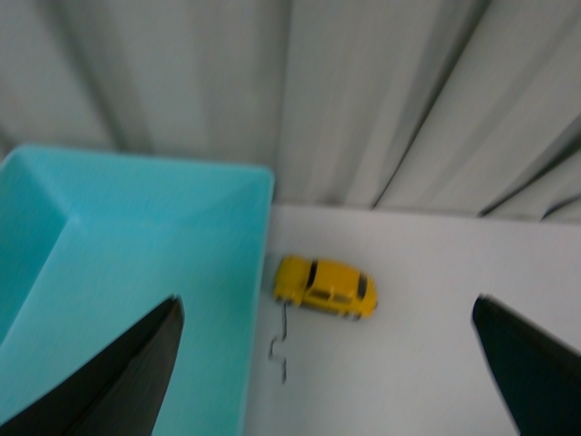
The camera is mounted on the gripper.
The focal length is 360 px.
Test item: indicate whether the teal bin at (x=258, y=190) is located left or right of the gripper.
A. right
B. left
B
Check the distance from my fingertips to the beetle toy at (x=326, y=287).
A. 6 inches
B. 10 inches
B
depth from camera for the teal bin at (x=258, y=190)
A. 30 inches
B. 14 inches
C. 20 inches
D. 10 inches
B
